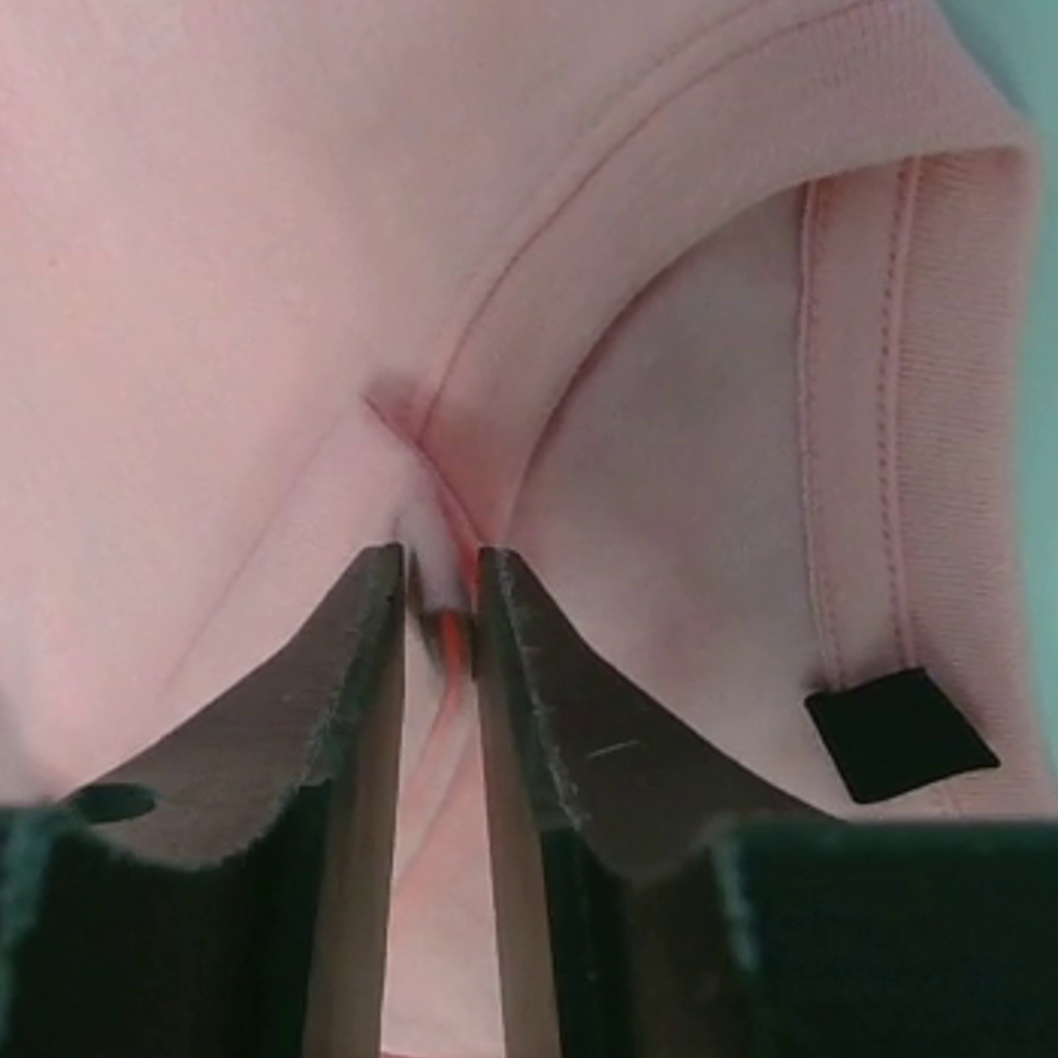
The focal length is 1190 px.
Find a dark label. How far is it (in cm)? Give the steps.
Location: (899, 736)
Edge pixels: (829, 754), (962, 713)
Apparent size = sqrt((962 - 829)^2 + (754 - 713)^2) = 139 px
Physical size: about 1.7 cm
Depth = focal length * physical size / apparent size = 1190 * 1.7 / 139 = 14.6 cm
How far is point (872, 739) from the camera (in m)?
0.142
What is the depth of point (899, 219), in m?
0.117
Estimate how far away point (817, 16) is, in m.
0.113
